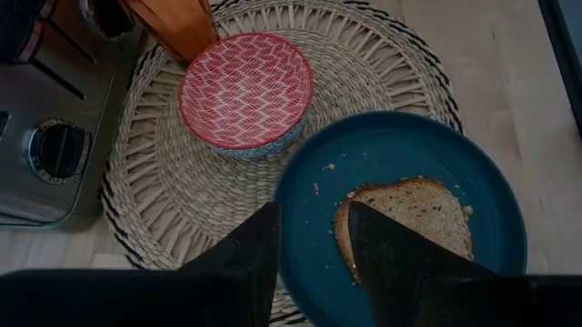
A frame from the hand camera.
**Stitching this image onto the left end of a panorama, would the plate at pixel (410, 155) sit nearer the stitch line than the far edge?
1: yes
2: no**
1

**Would a leftward sideways sweep of the gripper, in the camera's view, be the direction that could clip the toast at pixel (418, 213)?
1: yes
2: no**
2

